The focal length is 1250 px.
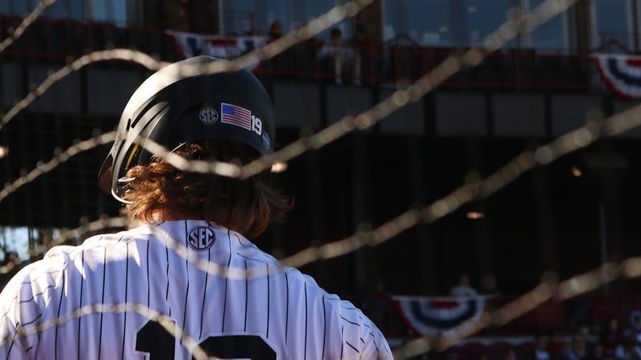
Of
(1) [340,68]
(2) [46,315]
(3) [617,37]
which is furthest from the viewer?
(3) [617,37]

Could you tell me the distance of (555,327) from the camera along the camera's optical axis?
1689 centimetres

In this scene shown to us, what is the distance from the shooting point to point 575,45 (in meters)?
20.0

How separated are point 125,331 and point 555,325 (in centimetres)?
1553

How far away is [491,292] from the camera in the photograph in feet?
61.4

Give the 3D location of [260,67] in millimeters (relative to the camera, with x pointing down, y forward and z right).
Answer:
(-1369, 15145, -723)

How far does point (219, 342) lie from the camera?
1.94 m

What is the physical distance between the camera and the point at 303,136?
2.11 metres

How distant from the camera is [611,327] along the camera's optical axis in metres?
15.8

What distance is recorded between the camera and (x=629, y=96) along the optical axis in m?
17.6

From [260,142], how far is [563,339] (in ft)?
45.7

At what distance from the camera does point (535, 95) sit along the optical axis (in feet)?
58.6

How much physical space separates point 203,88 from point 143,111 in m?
0.13

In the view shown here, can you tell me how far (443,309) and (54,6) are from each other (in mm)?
6324

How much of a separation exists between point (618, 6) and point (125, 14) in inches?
319

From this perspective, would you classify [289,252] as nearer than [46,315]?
No

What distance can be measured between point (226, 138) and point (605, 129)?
2.76 ft

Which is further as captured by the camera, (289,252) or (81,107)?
(289,252)

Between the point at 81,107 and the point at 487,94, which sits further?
the point at 487,94

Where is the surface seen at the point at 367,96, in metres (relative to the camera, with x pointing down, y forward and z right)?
(-1.12, 16.69, 0.62)

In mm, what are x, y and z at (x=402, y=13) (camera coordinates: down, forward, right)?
(-2502, 18807, 1231)

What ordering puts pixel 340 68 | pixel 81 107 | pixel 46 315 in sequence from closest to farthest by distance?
pixel 46 315
pixel 81 107
pixel 340 68

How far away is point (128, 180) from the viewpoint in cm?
210
